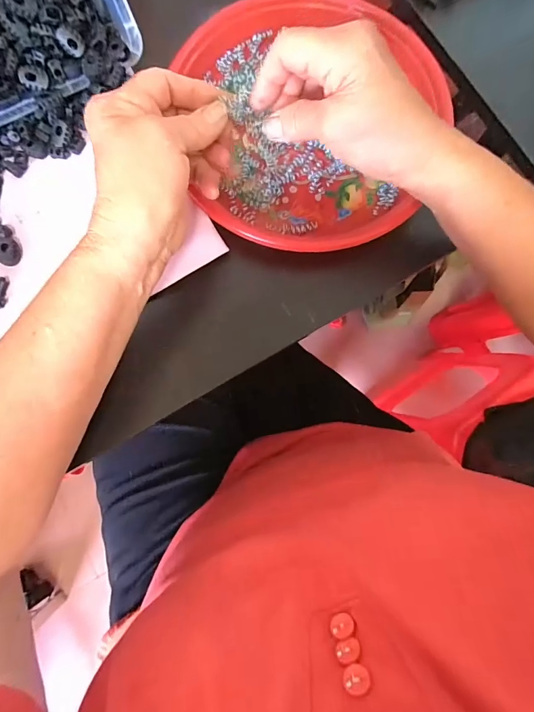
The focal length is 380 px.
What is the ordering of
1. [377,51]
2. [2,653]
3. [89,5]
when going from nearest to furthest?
[377,51] < [2,653] < [89,5]

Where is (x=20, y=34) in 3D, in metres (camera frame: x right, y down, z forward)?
(-0.196, -0.257, 0.285)

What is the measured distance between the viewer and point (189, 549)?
1.034ft

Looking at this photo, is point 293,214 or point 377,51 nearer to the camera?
point 377,51

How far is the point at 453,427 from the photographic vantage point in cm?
59.5

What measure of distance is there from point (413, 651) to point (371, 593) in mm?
31

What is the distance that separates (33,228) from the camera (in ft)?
1.049

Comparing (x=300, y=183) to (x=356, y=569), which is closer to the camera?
(x=356, y=569)

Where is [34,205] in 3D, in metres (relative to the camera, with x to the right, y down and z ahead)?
(-0.199, -0.131, 0.321)

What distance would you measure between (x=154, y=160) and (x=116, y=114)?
0.105ft

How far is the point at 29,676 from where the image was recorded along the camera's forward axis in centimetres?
22.9

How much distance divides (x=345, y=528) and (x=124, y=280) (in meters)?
0.203

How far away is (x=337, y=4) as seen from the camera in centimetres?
31.5

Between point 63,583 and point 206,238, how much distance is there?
1065 mm

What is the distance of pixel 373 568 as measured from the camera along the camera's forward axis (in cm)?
22.1

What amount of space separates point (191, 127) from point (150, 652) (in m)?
0.304

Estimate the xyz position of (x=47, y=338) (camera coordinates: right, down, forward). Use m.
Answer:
(-0.119, -0.011, 0.209)

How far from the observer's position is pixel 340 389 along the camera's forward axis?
1.737 ft

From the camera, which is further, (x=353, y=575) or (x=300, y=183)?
(x=300, y=183)

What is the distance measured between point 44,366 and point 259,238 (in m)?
0.181

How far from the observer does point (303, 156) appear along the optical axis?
31.4 cm

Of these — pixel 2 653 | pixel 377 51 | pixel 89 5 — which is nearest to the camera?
pixel 377 51

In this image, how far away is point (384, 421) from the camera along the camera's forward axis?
0.505m
